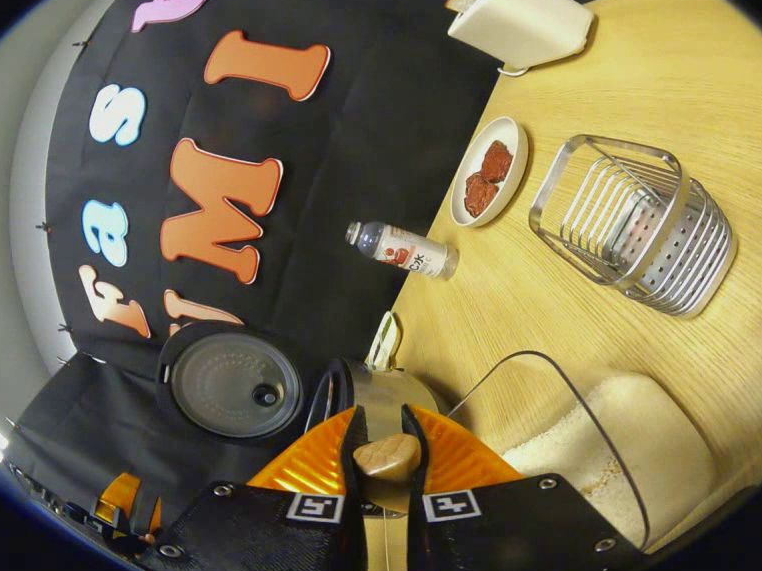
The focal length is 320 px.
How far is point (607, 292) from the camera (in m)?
0.23
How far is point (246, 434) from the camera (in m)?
0.40
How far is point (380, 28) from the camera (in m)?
0.53
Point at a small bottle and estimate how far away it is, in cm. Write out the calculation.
Location: (388, 243)
Edges: (347, 230), (455, 266)
Apparent size = √((455 - 347)² + (266 - 230)²) = 114 px
True size ≈ 19.5 cm
Distance from the camera = focal length · true size / apparent size = 320 · 19.5 / 114 = 54.7 cm
